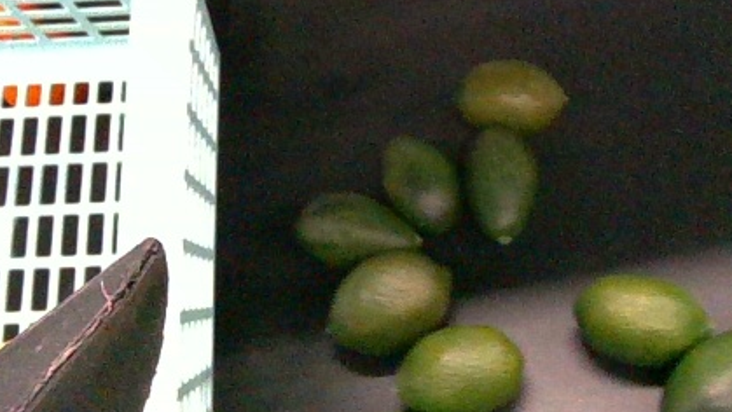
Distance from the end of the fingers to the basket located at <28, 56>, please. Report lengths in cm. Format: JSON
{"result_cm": 37.9}
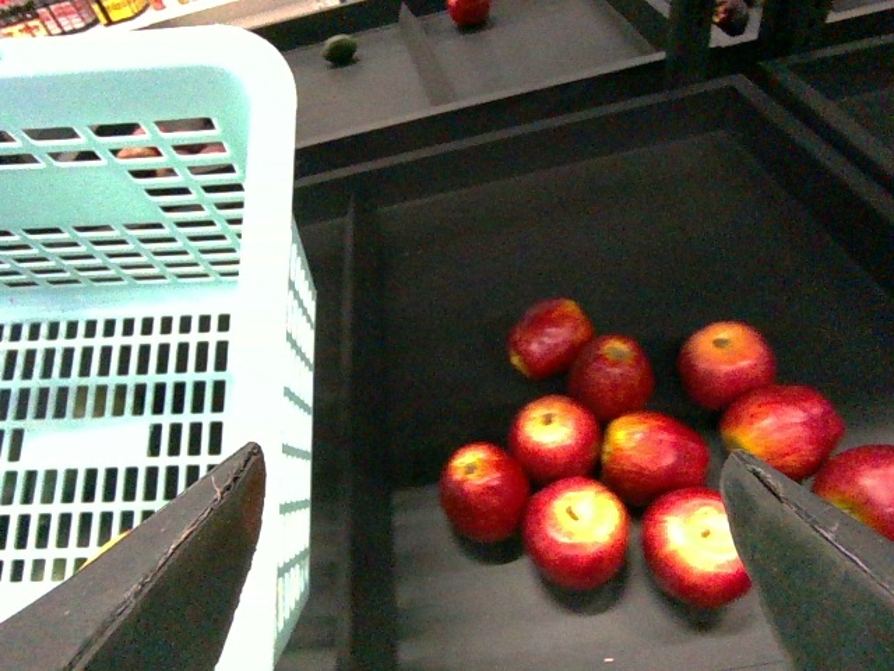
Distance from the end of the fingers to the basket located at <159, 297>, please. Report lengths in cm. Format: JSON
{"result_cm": 36.4}
